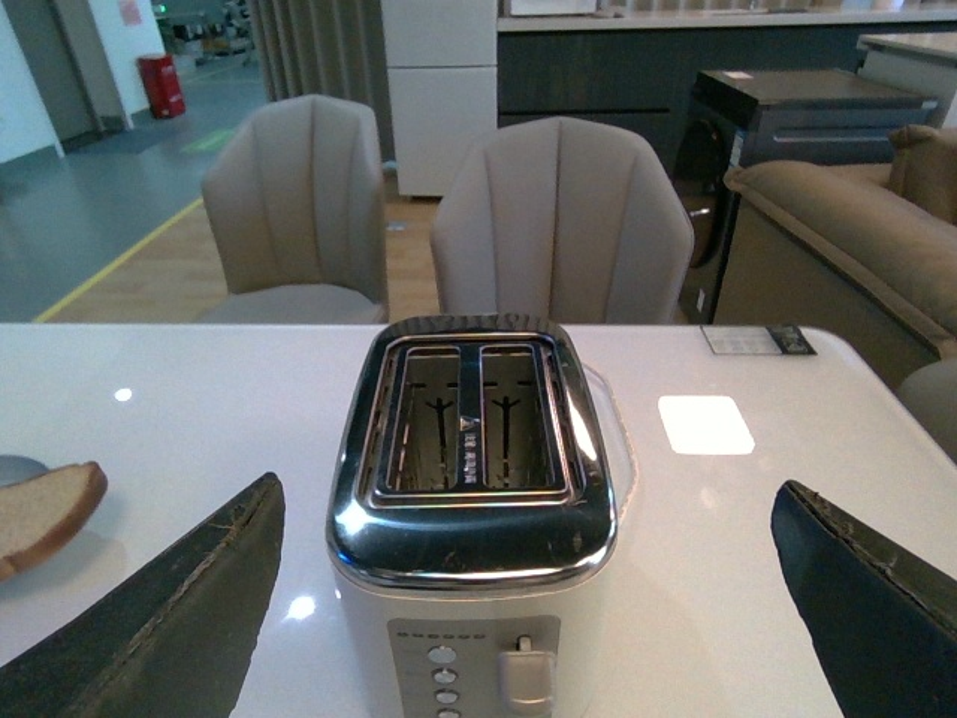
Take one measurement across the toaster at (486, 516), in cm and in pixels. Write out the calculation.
Physical size ≈ 14.6 cm
Endpoints: (328, 516), (615, 516)
Apparent size = 615 - 328 = 287 px
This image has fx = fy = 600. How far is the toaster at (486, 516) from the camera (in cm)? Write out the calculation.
Depth = focal length * physical size / apparent size = 600 * 14.6 / 287 = 30.5 cm
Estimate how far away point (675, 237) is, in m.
1.09
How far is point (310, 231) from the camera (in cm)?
151.7
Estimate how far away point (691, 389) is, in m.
0.71
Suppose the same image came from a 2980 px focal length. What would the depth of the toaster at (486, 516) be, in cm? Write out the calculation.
Depth = focal length * physical size / apparent size = 2980 * 14.6 / 287 = 151.6 cm
